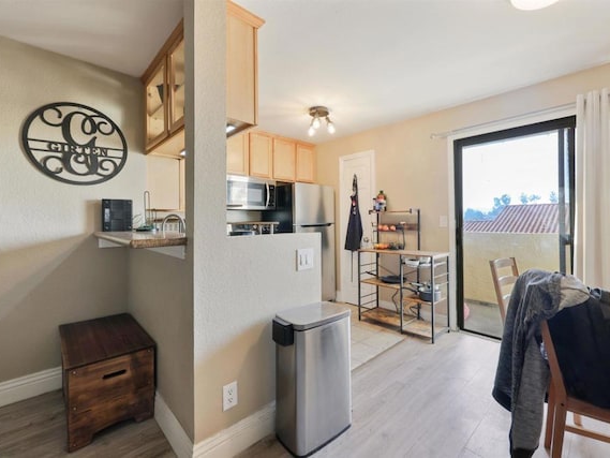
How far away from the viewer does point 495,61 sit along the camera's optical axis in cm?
208

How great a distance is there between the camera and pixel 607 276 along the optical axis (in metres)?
1.96

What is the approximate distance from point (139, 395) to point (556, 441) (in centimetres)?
216

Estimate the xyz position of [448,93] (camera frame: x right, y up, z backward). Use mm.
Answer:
(1388, 1302, -2624)

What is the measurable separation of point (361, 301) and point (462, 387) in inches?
76.5

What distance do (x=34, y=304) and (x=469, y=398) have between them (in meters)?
3.02

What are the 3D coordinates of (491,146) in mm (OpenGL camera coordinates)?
(1929, 853, -2790)

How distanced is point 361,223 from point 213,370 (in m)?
2.90

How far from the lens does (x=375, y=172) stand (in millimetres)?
3685

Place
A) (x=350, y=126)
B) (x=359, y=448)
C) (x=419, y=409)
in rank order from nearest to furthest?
(x=359, y=448) < (x=419, y=409) < (x=350, y=126)

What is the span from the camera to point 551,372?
1178mm

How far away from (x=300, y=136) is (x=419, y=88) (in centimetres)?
189

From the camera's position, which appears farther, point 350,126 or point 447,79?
point 350,126

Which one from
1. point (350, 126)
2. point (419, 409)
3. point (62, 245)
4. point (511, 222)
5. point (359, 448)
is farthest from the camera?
point (350, 126)

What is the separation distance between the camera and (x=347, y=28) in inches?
69.2

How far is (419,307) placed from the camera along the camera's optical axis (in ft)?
10.8

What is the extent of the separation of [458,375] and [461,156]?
7.15 ft

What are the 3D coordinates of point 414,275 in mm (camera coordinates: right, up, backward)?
(1336, -558, -3336)

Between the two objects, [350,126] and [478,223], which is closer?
[478,223]

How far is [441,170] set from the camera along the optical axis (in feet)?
9.99

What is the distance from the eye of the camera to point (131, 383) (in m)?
1.68

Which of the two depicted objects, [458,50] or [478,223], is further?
[478,223]

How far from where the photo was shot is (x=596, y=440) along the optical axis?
135cm
